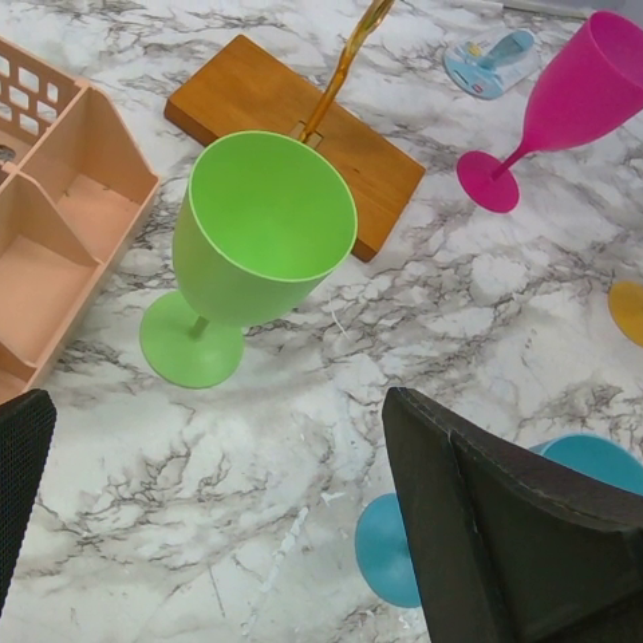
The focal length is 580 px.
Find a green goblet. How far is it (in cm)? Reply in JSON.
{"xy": [265, 235], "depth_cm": 33.4}
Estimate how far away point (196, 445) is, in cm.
38.1
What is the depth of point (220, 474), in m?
0.379
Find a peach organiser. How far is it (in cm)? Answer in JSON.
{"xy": [0, 139], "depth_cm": 41.9}
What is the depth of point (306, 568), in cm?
37.2
